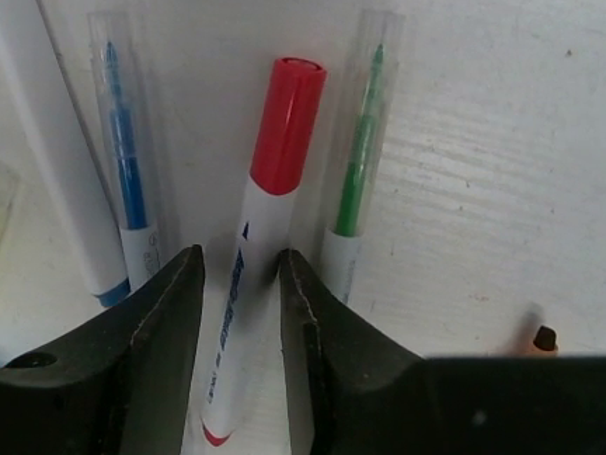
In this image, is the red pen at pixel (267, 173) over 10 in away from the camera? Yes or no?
No.
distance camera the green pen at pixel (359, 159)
5.4 in.
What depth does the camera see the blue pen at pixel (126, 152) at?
5.3 in.
